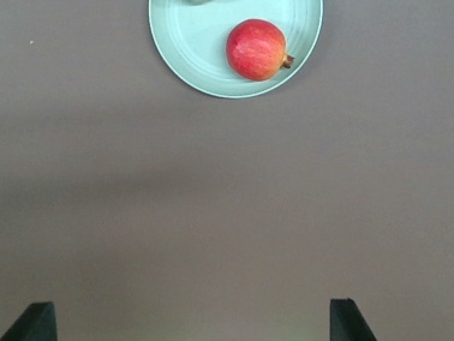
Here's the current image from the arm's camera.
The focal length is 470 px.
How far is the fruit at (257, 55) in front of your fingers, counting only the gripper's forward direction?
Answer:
41.4 cm
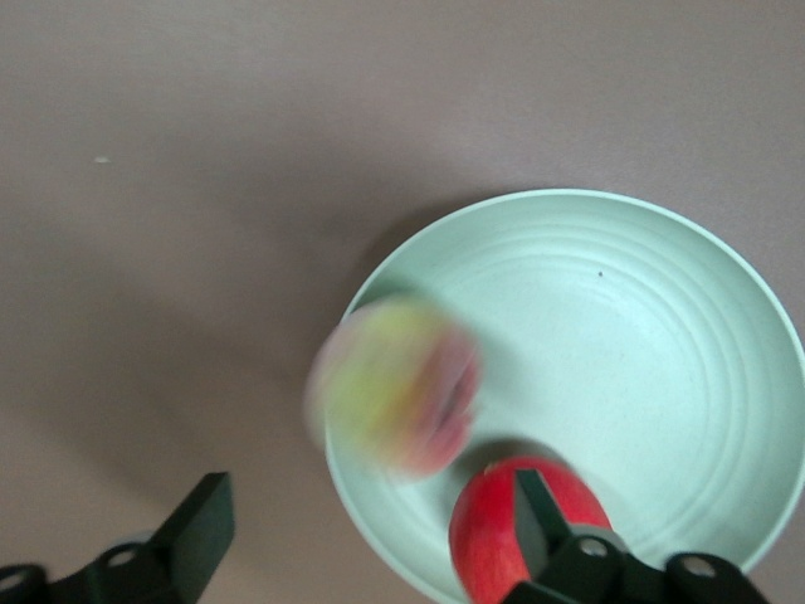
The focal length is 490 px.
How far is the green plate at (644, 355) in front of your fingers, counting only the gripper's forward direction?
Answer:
7.2 cm
